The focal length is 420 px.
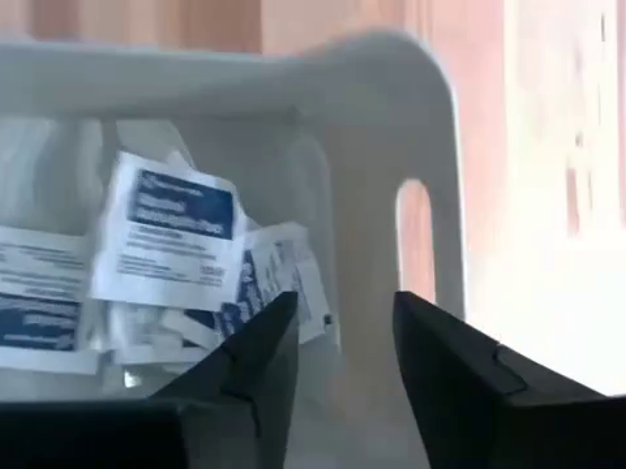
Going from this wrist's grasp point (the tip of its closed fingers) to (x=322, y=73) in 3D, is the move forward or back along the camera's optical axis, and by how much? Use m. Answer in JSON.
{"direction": "forward", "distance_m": 0.026}

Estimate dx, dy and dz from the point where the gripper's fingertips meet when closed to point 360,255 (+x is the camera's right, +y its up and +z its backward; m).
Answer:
(0.012, 0.009, -0.087)

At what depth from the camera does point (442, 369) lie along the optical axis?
0.075 metres

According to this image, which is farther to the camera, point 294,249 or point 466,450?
point 294,249

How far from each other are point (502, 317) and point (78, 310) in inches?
8.07

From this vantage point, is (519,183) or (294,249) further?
(519,183)

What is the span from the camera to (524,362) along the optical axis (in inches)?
2.65

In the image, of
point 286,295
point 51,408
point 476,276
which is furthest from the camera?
point 476,276

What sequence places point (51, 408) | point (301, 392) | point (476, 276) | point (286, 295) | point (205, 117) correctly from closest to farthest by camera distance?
point (51, 408)
point (286, 295)
point (205, 117)
point (301, 392)
point (476, 276)

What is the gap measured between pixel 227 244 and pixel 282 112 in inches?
2.33

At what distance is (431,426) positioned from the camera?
8.1 centimetres

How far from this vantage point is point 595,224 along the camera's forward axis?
0.253 metres

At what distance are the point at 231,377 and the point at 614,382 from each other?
289mm

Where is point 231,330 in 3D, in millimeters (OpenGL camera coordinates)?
(-32, -37, -164)

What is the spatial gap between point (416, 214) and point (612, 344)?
0.162 m

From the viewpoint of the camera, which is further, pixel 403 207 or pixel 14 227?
pixel 403 207

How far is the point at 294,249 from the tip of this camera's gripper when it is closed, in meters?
0.075

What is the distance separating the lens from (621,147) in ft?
0.855

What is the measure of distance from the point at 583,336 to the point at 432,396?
22.2cm

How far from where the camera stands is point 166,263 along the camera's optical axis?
0.517 ft

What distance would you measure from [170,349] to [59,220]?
0.063 m

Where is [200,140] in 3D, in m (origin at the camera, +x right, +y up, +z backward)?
(-0.044, 0.037, -0.166)

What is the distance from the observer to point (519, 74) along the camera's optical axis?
23.2 cm

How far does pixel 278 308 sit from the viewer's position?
0.093 metres

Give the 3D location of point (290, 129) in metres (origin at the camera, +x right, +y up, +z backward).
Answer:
(-0.010, 0.045, -0.180)

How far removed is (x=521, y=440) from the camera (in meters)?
0.053

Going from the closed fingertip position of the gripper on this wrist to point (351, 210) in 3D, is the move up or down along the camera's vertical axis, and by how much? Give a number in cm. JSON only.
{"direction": "up", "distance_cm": 3.0}
